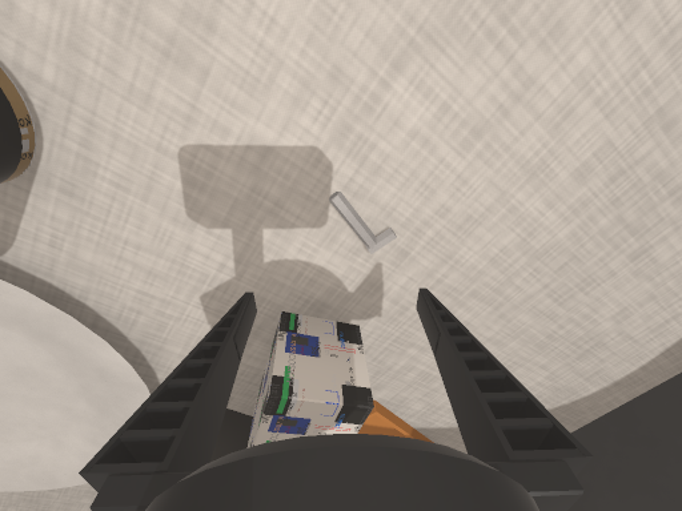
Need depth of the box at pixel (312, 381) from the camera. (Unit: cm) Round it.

15 cm

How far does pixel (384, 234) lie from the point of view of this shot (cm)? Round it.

16 cm

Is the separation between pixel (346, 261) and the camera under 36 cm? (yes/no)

yes

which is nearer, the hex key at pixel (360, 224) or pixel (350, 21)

pixel (350, 21)

